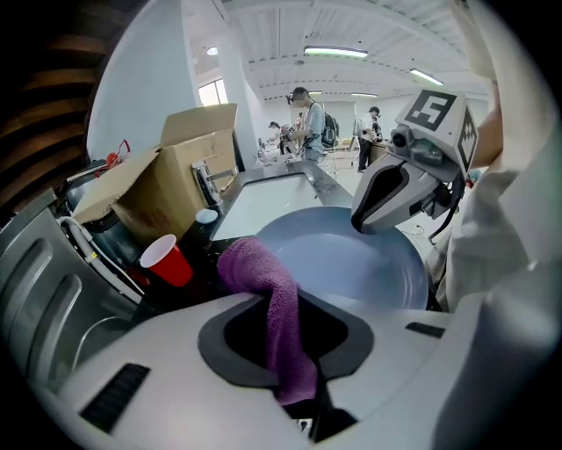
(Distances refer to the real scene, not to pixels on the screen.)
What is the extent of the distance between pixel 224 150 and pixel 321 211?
613mm

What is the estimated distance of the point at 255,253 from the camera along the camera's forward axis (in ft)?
0.35

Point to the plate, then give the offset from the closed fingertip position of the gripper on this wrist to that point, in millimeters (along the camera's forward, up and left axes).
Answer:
[351, 264], offset (77, -9, -101)

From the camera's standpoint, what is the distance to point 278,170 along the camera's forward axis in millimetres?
733

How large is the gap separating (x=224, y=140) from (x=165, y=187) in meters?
0.40

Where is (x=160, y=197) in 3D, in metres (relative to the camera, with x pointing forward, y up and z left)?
(0.354, 0.090, 0.412)

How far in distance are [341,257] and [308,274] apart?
0.06 meters

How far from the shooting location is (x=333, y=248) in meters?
0.22

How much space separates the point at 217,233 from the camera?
1.095ft

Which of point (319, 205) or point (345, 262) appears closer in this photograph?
point (345, 262)

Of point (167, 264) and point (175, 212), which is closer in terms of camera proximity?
point (167, 264)

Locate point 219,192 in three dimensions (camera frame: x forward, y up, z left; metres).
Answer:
(0.590, 0.152, 0.293)

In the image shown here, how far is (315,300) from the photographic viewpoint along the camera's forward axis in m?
0.08

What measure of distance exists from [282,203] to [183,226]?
0.39 metres

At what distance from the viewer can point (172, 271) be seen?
17.5cm

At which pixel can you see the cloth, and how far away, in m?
(276, 308), 0.074 m

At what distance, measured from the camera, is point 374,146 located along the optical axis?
251.8cm

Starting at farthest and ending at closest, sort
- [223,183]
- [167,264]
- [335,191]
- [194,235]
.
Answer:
[223,183] → [335,191] → [194,235] → [167,264]

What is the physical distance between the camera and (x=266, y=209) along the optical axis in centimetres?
39.8
